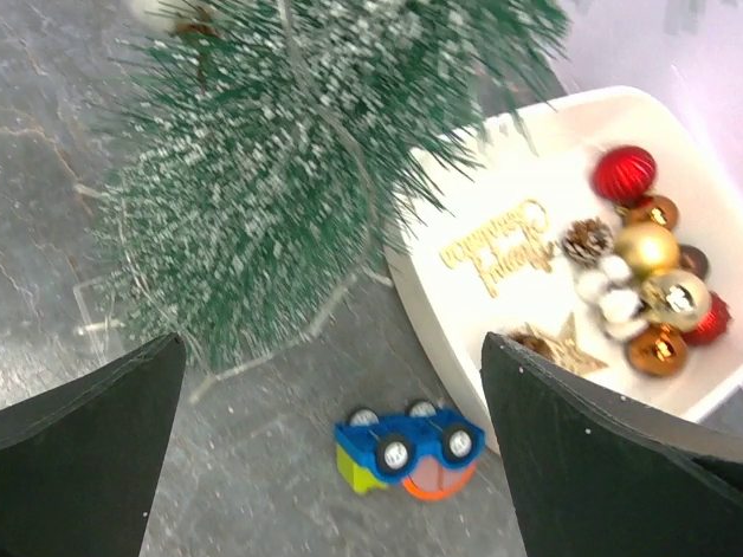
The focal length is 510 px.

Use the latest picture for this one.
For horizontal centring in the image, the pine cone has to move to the left.
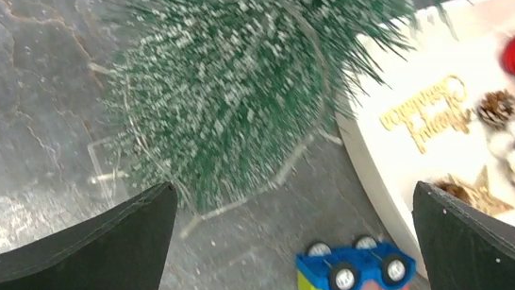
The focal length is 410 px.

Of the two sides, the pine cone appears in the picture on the right.
